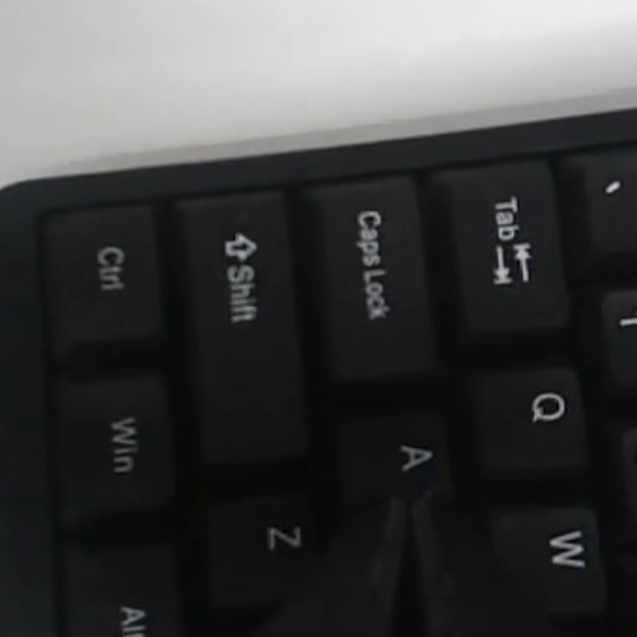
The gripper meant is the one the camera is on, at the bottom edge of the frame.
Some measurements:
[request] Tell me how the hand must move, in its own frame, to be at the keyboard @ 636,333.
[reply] right: 1.3 in, up: 1.2 in and forward: 0.8 in
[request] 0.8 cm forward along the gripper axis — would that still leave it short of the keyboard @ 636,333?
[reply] yes
